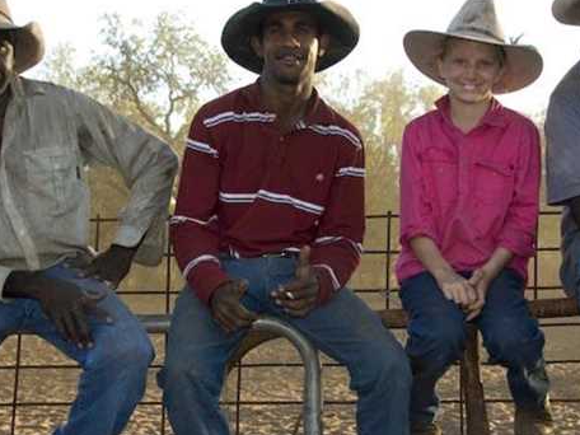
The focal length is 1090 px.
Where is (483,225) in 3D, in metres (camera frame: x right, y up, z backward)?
(0.68, -0.03, -3.83)

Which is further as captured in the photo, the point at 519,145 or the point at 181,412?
the point at 519,145

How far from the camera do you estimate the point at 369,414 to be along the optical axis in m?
3.32

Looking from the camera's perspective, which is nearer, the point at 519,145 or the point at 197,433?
the point at 197,433

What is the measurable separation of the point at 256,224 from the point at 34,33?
108cm

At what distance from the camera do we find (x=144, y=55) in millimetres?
43522

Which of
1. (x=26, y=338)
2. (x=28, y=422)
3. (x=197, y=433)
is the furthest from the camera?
(x=26, y=338)

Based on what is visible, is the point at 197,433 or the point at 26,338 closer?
the point at 197,433

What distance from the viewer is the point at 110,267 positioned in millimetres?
3712

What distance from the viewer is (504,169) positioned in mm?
3895

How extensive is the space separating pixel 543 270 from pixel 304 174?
2840 cm

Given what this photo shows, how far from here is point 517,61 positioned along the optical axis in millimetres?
4071

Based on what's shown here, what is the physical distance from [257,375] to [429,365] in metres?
13.5

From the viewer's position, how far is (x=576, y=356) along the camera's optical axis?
20.4 m

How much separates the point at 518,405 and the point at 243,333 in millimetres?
1043

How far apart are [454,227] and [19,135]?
1.53m

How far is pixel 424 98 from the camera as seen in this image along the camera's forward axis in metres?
49.9

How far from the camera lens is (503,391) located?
47.4 feet

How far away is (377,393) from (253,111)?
1.06 metres

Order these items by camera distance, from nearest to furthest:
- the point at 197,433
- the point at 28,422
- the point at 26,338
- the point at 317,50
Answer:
the point at 197,433, the point at 317,50, the point at 28,422, the point at 26,338

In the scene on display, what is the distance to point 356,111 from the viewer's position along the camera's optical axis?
4809 centimetres

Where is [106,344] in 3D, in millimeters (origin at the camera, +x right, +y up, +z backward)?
(-554, -383, -3319)

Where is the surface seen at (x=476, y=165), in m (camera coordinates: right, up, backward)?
(0.67, 0.19, -3.92)
